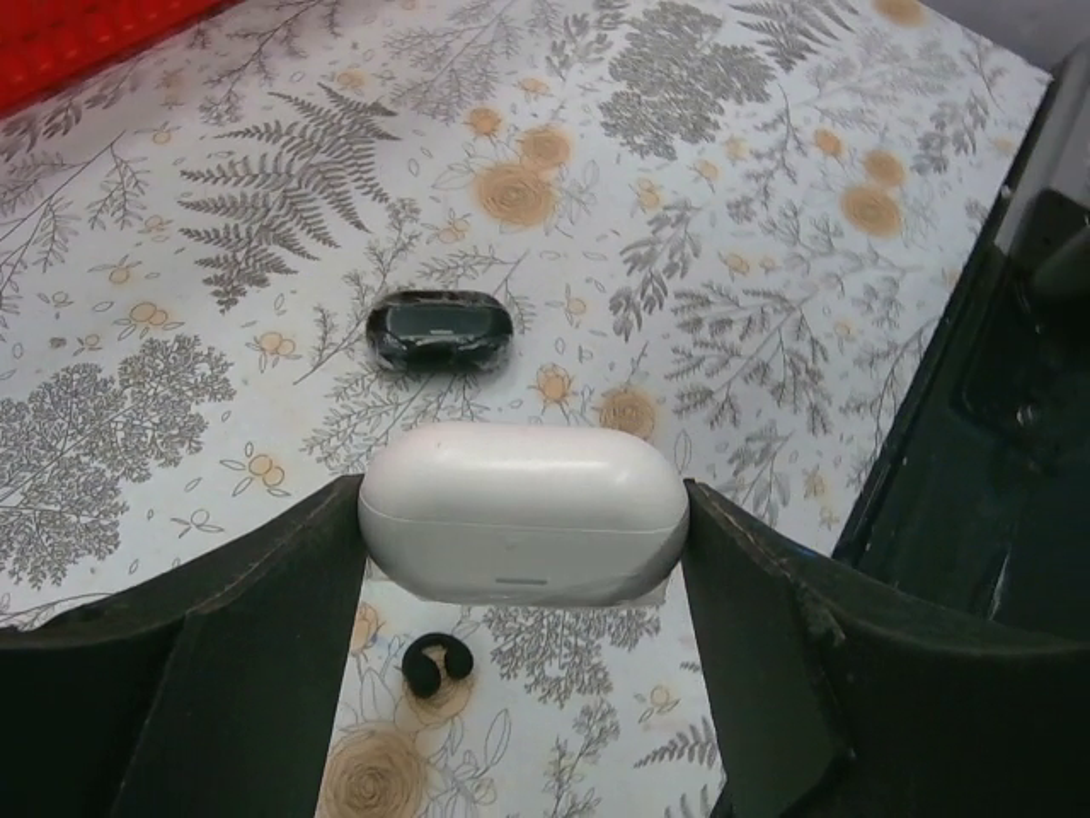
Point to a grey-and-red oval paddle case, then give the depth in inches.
Not in this picture
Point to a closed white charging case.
522,512
